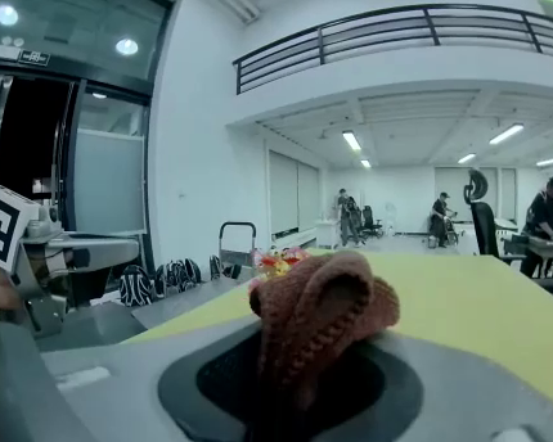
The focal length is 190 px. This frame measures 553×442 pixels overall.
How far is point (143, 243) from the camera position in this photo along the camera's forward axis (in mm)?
2523

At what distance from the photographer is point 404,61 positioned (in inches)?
61.33

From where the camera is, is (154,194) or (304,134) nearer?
(154,194)

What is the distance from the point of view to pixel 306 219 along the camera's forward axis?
6.218 metres

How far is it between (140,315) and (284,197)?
164.07 inches

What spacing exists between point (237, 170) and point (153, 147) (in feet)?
4.850

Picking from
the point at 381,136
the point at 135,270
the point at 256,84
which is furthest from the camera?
the point at 381,136

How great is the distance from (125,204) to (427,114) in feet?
16.207

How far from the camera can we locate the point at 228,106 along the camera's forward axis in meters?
2.997

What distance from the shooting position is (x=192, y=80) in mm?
2421

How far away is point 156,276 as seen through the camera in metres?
2.005

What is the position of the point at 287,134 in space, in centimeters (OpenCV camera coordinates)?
(23.1, -201.1, 427.2)

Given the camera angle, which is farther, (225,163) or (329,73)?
(225,163)

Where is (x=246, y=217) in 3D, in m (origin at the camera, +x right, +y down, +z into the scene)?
(-0.573, -0.059, 3.677)

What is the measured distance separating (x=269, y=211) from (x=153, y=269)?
2528mm

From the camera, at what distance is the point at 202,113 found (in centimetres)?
267.0

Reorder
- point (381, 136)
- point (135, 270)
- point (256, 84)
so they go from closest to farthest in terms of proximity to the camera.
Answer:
point (135, 270), point (256, 84), point (381, 136)

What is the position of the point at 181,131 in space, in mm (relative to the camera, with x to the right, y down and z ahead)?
(-1319, -1220, 2437)

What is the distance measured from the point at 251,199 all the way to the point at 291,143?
214.3 cm

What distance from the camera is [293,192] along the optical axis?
5.459 m

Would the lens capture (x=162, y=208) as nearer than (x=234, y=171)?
Yes

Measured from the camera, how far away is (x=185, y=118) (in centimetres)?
245.7

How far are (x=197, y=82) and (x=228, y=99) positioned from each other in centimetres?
65.4
